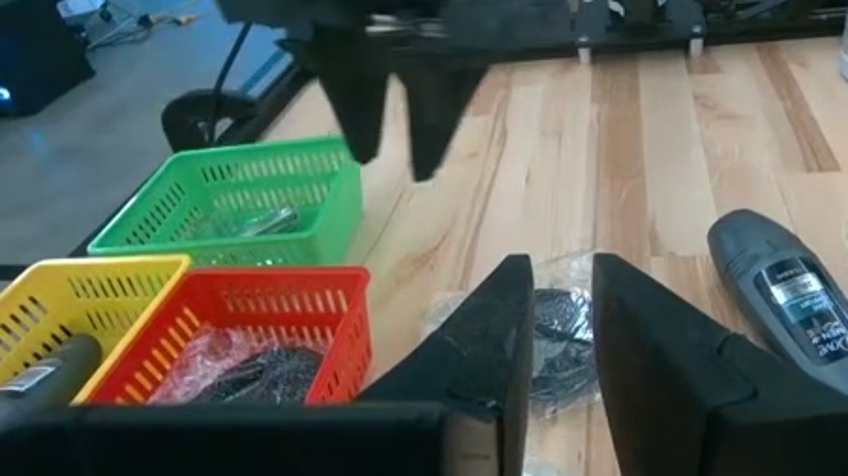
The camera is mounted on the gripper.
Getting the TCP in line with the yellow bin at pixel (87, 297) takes 271 millimetres to the left and 140 millimetres down.
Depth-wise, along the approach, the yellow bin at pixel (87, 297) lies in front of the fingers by 222 millimetres.
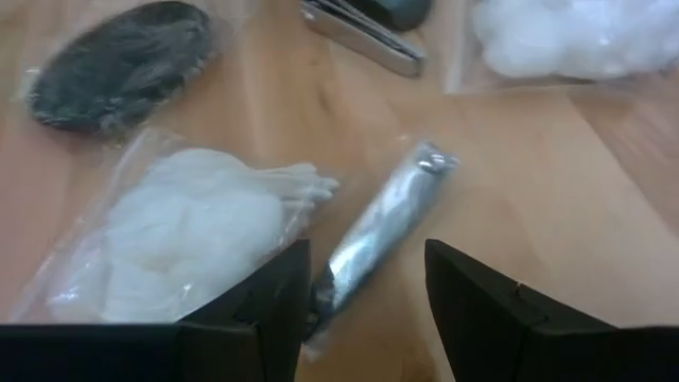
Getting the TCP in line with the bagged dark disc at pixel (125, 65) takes 121 millimetres to the left and 58 millimetres up.
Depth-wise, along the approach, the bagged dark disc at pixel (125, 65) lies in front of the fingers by 89 millimetres.
